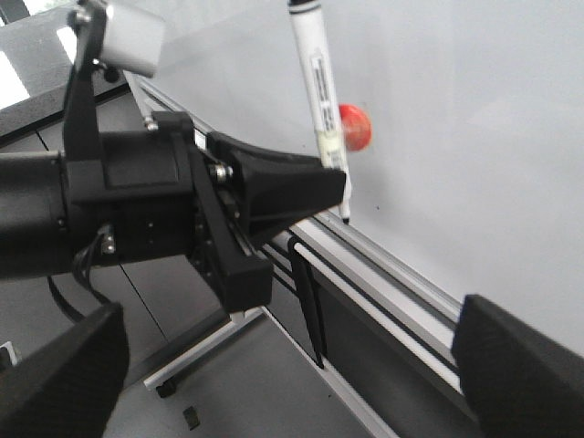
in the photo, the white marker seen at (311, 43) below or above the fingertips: above
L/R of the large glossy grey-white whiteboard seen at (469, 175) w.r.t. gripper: right
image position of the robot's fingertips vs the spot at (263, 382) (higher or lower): higher
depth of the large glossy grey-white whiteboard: 24.8 centimeters
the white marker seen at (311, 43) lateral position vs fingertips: right 0.9 centimeters
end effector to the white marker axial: 13.6 centimeters
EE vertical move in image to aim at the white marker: up
